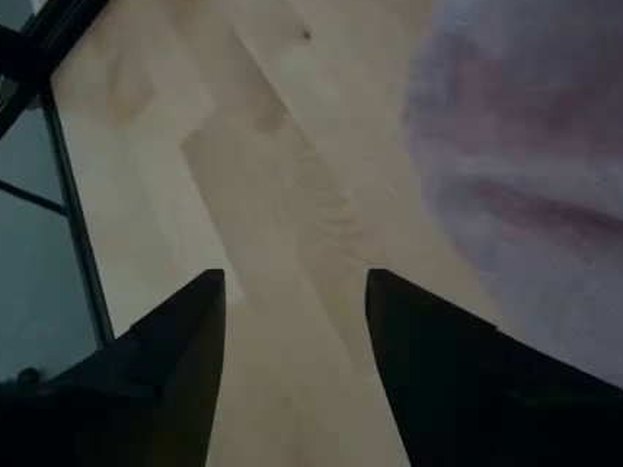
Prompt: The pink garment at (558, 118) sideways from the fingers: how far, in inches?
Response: 5 in right

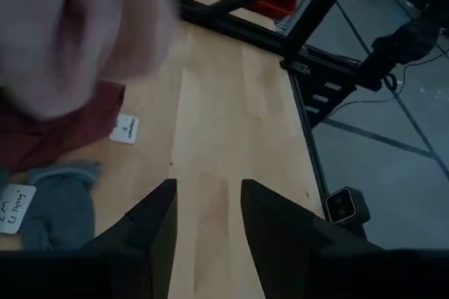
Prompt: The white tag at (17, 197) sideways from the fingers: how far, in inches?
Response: 7 in left

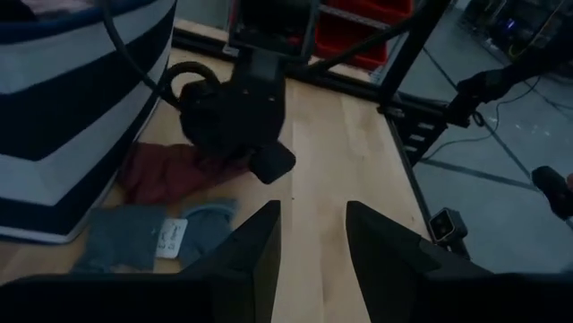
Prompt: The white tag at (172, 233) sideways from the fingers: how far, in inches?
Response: 6 in left

